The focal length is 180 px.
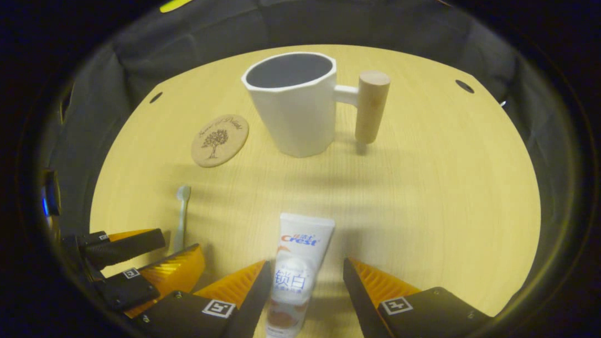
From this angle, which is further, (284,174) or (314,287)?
(284,174)

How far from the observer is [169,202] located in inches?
7.73

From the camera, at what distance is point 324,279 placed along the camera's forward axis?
0.133 meters

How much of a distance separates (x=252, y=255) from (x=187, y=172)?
0.158 metres

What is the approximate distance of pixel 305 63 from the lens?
0.145 meters

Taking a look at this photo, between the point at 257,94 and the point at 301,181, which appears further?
the point at 301,181

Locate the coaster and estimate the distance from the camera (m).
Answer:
(219, 140), 0.226 m

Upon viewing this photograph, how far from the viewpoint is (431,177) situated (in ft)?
0.531

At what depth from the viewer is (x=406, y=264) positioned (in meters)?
0.124

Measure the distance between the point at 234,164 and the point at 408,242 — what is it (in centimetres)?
21.7

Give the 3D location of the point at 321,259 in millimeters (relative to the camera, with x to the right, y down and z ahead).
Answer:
(18, 89, 135)

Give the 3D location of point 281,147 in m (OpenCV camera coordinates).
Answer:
(-0.021, -0.026, 0.191)

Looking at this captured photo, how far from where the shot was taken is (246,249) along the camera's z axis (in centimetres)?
15.6

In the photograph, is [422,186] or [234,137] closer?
[422,186]

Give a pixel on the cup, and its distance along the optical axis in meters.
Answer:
(295, 111), 0.131 meters

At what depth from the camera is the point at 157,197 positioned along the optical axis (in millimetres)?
204

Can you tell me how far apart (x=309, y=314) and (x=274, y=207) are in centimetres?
13.2

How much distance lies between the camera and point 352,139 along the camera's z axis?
200mm

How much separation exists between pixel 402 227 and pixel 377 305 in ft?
0.342

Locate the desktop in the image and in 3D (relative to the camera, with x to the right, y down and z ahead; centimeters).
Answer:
(439, 202), at (15.1, 3.8, 14.7)

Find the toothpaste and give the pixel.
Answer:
[296, 274]
